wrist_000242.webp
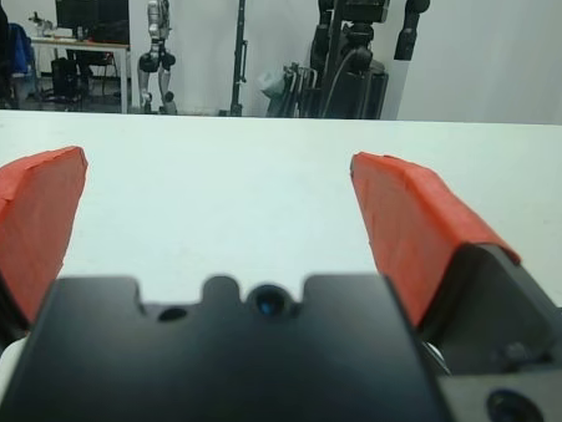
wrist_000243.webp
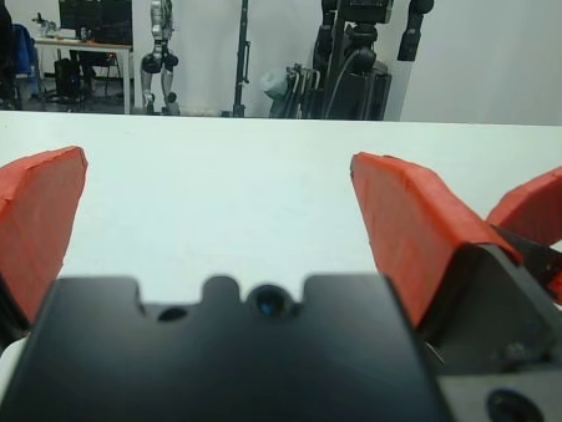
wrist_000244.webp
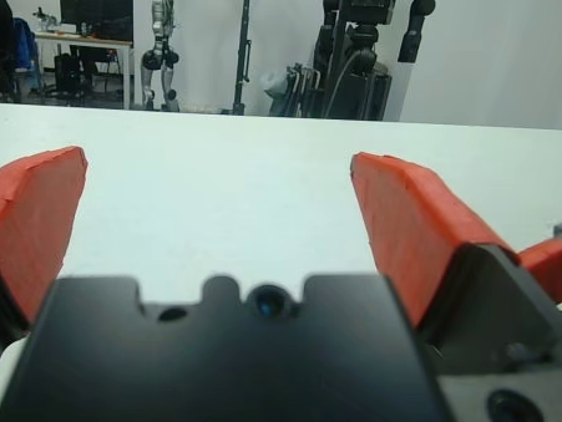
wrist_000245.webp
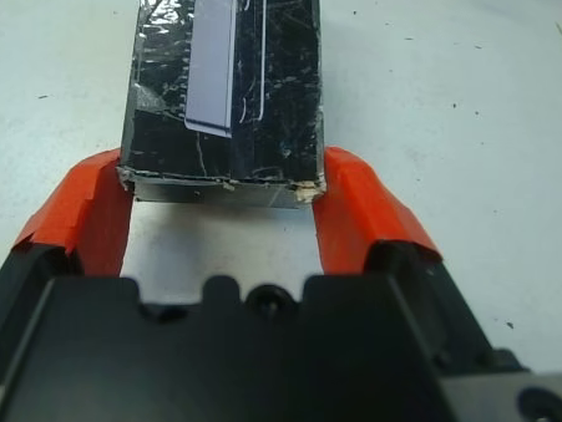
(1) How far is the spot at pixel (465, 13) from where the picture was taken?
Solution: Roughly 0.23 m.
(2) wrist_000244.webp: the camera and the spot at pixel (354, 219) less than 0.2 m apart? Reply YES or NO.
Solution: NO.
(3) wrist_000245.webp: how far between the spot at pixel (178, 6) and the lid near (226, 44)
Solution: Roughly 0.02 m.
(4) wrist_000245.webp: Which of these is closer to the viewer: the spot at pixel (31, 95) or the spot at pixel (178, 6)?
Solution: The spot at pixel (178, 6).
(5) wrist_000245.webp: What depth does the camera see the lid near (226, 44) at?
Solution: Roughly 0.11 m.
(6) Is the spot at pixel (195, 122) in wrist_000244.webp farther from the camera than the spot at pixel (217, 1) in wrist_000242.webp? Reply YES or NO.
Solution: NO.
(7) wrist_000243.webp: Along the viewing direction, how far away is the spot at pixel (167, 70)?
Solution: Roughly 2.27 m.
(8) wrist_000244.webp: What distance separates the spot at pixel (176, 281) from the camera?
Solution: Roughly 0.22 m.
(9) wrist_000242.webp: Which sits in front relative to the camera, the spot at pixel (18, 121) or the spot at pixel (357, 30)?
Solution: The spot at pixel (18, 121).
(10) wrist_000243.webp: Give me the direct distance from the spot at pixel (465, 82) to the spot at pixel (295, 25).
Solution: Roughly 1.12 m.
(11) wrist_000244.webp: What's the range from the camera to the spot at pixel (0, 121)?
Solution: Roughly 0.48 m.
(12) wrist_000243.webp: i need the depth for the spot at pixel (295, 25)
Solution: Roughly 2.54 m.
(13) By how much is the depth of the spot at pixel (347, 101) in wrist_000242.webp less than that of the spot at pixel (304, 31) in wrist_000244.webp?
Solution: 0.96 m.
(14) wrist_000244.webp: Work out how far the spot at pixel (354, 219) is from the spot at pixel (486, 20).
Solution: Roughly 2.48 m.
